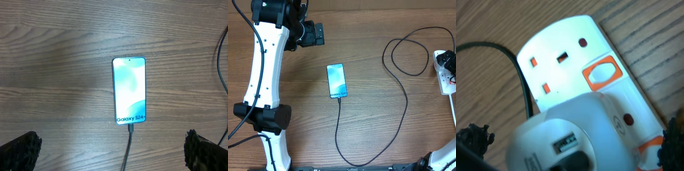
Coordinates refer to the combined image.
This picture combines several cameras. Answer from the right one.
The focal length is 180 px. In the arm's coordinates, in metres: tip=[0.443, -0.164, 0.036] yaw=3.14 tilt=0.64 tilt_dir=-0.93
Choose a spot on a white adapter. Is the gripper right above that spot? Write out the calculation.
White adapter: at (561, 136)
Spot straight below the gripper: (575, 135)
Offset right in the image ≈ -0.002 m
Offset up in the image ≈ 0.002 m
Image right, in the arm's axes = (cos(yaw), sin(yaw)) = (cos(3.14), sin(3.14)) = (-1.000, 0.002)
Image up, in the arm's axes = (-sin(yaw), cos(yaw)) = (-0.002, -1.000)
Move = offset right · image right + offset up · image up = -0.002 · (-1.000, 0.002) + 0.002 · (-0.002, -1.000) = (0.002, -0.002) m
New position = tip + move = (0.443, -0.164) + (0.002, -0.002) = (0.445, -0.166) m
Distance to move = √(0.002² + (-0.002)²) = 0.003 m
Lined up (within 0.02 m)? 0.003 < 0.02, so yes
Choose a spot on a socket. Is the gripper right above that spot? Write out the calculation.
Socket: at (566, 35)
Spot straight below the gripper: (575, 135)
Offset right in the image ≈ -0.018 m
Offset up in the image ≈ 0.059 m
Image right, in the arm's axes = (cos(yaw), sin(yaw)) = (cos(3.14), sin(3.14)) = (-1.000, 0.002)
Image up, in the arm's axes = (-sin(yaw), cos(yaw)) = (-0.002, -1.000)
Move = offset right · image right + offset up · image up = -0.018 · (-1.000, 0.002) + 0.059 · (-0.002, -1.000) = (0.018, -0.059) m
New position = tip + move = (0.443, -0.164) + (0.018, -0.059) = (0.461, -0.223) m
Distance to move = √(0.018² + (-0.059)²) = 0.062 m
Lined up (within 0.02 m)? 0.062 ≥ 0.02, so no
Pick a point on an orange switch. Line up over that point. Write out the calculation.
Orange switch: at (601, 75)
Spot straight below the gripper: (575, 135)
Offset right in the image ≈ 0.007 m
Offset up in the image ≈ 0.032 m
Image right, in the arm's axes = (cos(yaw), sin(yaw)) = (cos(3.14), sin(3.14)) = (-1.000, 0.002)
Image up, in the arm's axes = (-sin(yaw), cos(yaw)) = (-0.002, -1.000)
Move = offset right · image right + offset up · image up = 0.007 · (-1.000, 0.002) + 0.032 · (-0.002, -1.000) = (-0.007, -0.032) m
New position = tip + move = (0.443, -0.164) + (-0.007, -0.032) = (0.436, -0.196) m
Distance to move = √((-0.007)² + (-0.032)²) = 0.033 m
Lined up before the move (within 0.02 m)? 0.033 ≥ 0.02, so no
